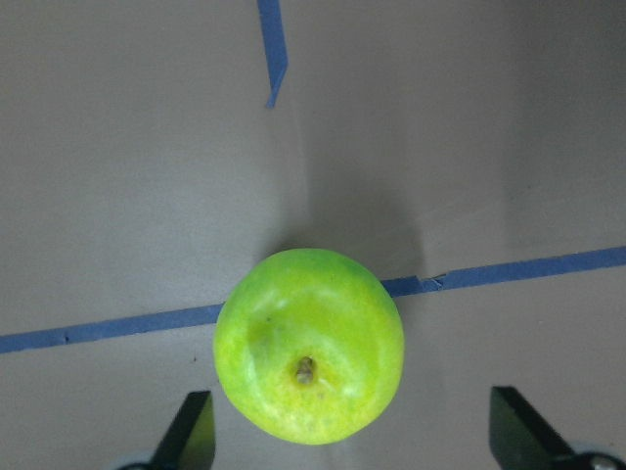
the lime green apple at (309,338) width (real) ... 8 centimeters.
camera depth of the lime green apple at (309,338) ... 18 centimeters.
